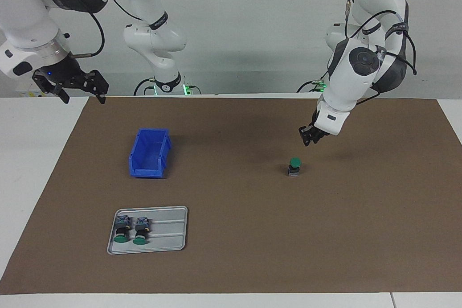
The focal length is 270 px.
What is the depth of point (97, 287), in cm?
78.3
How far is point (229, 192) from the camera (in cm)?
96.5
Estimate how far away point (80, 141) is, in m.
1.078
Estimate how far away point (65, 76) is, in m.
0.595
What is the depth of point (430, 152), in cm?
108.5
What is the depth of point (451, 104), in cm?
124.8
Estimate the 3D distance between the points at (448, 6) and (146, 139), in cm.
180.0
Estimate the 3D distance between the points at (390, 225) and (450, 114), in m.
0.661
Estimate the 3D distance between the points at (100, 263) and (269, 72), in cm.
152.3
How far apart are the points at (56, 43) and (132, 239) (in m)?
0.571
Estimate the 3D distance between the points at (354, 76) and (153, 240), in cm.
74.3
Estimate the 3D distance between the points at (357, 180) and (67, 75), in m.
0.920
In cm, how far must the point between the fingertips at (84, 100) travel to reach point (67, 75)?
13.3
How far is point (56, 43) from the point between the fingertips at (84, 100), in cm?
20.4
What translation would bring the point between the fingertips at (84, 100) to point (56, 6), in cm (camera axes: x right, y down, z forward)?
6.2, -14.7, -18.8
